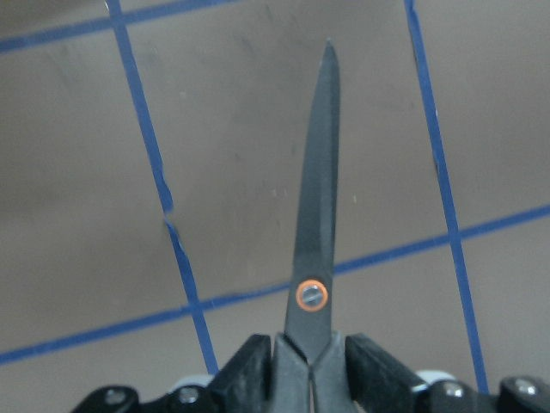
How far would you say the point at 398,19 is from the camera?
0.339m

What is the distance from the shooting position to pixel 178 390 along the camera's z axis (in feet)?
0.341

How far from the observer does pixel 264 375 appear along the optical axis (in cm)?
12.9

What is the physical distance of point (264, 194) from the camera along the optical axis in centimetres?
34.2

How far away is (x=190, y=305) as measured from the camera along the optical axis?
34.4 centimetres

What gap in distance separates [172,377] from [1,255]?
6.90 inches

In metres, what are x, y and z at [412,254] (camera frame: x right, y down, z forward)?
(0.123, 0.042, 0.358)

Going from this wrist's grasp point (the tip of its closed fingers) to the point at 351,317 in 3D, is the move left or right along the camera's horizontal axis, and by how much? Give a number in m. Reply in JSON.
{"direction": "right", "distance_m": 0.056}

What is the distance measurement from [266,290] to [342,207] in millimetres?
98

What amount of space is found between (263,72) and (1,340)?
314 millimetres

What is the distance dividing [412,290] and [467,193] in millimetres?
100

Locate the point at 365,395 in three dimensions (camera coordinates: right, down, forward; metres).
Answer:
(0.027, 0.057, 0.122)

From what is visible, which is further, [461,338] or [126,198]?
[461,338]

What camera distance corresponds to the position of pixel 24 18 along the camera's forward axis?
0.312m

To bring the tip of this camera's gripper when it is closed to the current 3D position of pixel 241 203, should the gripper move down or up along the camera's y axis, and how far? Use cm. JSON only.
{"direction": "up", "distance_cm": 6.2}

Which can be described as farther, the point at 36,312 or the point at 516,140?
the point at 516,140

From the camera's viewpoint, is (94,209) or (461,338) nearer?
(94,209)

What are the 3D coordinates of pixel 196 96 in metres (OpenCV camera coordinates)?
(-0.066, -0.092, 0.330)

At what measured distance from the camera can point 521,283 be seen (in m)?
0.372

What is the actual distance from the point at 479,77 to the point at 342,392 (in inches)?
12.75

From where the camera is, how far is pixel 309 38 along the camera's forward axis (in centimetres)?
33.3

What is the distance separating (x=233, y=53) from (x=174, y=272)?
190mm

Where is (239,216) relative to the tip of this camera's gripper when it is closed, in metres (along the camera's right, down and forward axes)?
(-0.044, -0.051, 0.181)

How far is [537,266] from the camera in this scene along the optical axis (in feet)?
1.219

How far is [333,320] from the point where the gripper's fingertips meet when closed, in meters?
0.205
